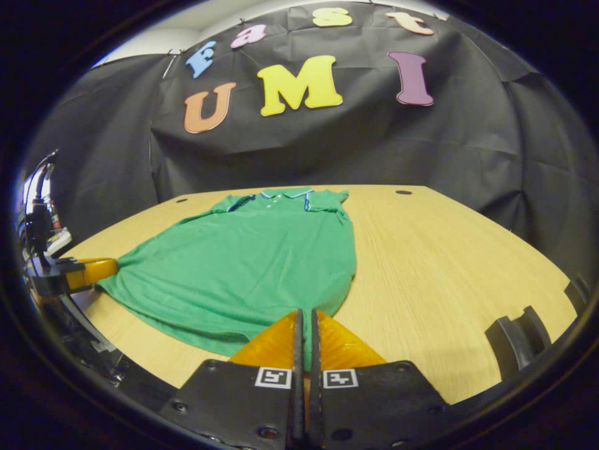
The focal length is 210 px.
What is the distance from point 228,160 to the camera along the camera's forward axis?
0.83m

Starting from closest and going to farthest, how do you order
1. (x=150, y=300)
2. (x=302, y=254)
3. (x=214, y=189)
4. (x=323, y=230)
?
(x=150, y=300) < (x=302, y=254) < (x=323, y=230) < (x=214, y=189)

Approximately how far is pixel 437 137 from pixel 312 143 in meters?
0.49

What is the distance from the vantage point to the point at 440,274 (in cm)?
18.6

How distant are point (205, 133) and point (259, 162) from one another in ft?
1.16

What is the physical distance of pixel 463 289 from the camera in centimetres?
15.0

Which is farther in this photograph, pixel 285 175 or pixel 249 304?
pixel 285 175

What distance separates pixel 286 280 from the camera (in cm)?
21.8

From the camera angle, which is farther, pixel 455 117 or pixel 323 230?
pixel 455 117

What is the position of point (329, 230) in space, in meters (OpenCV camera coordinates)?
(0.050, 0.010, 0.335)

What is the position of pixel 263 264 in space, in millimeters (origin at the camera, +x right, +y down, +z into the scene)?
(-48, 59, 258)

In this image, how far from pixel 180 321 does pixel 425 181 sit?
0.85 m

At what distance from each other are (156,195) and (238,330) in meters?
1.12

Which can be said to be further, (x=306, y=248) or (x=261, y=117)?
(x=261, y=117)

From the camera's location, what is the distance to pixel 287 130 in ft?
2.36

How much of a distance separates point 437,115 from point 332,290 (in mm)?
786

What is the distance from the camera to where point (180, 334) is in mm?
136

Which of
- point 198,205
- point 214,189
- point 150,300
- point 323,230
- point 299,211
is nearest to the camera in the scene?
point 150,300

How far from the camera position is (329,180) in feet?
2.55

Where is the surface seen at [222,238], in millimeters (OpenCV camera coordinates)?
(-140, 27, 343)

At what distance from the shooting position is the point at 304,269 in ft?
0.77

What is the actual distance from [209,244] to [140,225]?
384 mm

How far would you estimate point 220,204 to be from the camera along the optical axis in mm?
539
